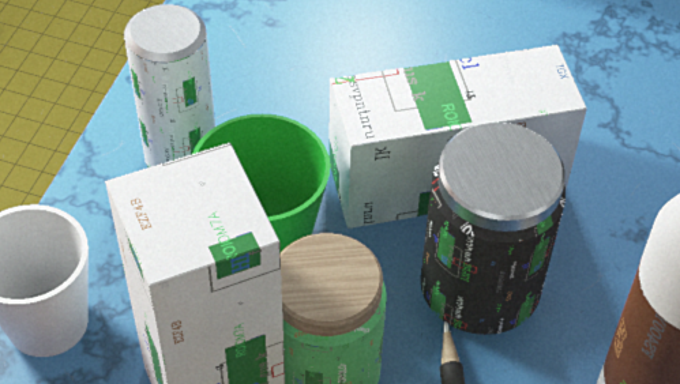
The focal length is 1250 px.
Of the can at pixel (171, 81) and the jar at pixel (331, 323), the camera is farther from the can.
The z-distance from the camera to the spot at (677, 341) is 0.68 m.
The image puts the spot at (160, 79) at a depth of 0.83 m.
